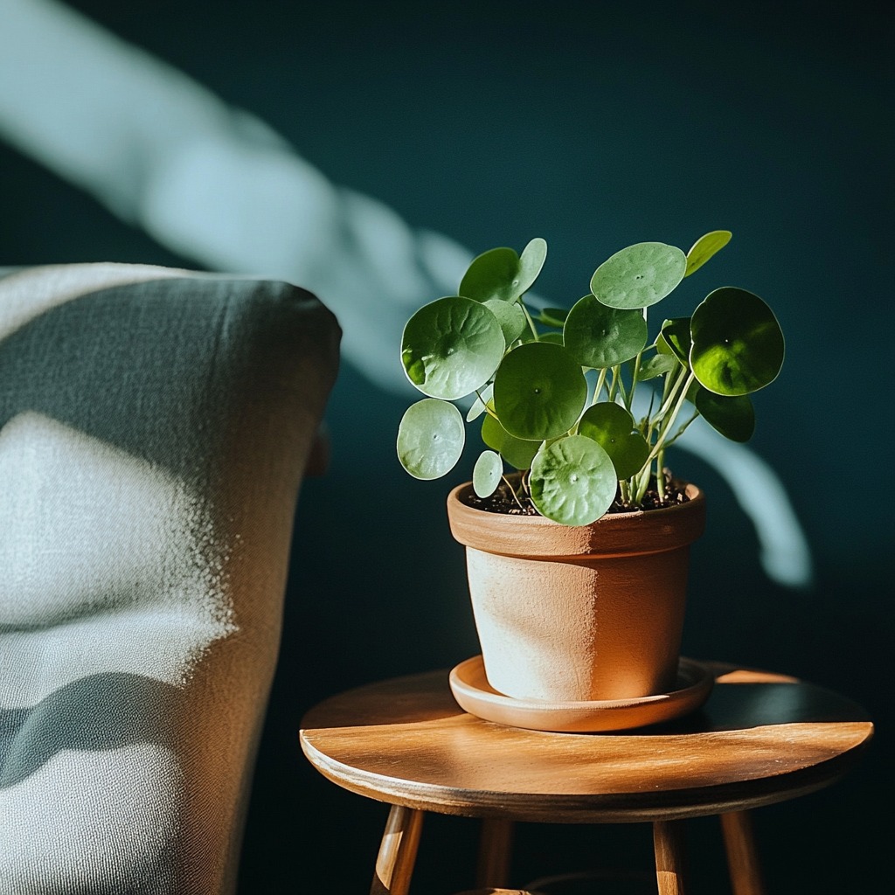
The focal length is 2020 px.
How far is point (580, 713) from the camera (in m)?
1.174
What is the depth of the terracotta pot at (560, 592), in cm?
117.5
